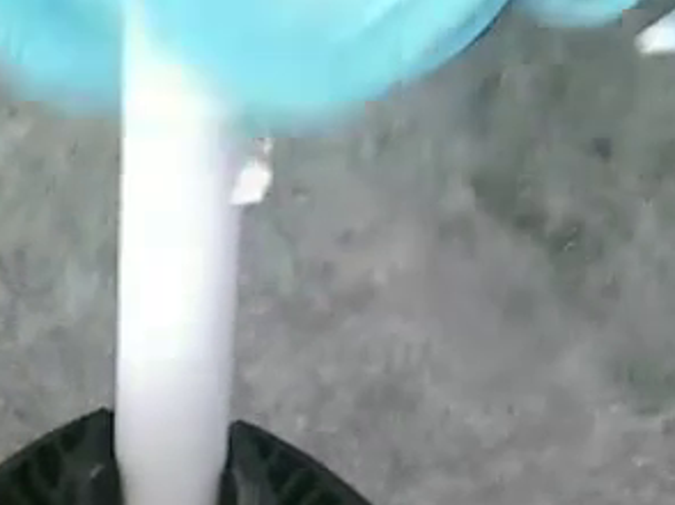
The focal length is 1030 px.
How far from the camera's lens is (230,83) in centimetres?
10.1

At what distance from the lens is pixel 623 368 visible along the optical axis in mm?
235

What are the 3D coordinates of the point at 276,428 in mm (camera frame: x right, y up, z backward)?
(-14, -40, -237)

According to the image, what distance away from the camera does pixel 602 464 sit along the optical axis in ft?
0.802

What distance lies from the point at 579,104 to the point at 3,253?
12.3cm

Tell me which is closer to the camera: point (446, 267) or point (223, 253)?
point (223, 253)

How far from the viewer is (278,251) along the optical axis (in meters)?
0.220

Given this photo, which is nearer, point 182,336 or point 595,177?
point 182,336

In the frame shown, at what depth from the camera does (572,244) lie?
224mm

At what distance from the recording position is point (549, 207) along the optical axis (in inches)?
8.68

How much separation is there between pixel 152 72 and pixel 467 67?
0.118m

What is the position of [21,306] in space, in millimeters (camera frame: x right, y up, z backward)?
(-69, -12, -221)

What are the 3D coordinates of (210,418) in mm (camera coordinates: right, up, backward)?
(-15, -19, -117)

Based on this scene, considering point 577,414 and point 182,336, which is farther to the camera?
point 577,414

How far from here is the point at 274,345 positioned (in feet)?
0.750

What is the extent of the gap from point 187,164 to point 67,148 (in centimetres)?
11.3

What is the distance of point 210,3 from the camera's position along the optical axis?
9.8cm

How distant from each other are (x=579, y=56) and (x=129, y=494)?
0.133 metres

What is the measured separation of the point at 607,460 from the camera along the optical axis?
244 mm

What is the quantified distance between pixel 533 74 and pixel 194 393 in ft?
0.398

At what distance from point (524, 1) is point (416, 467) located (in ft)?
0.350
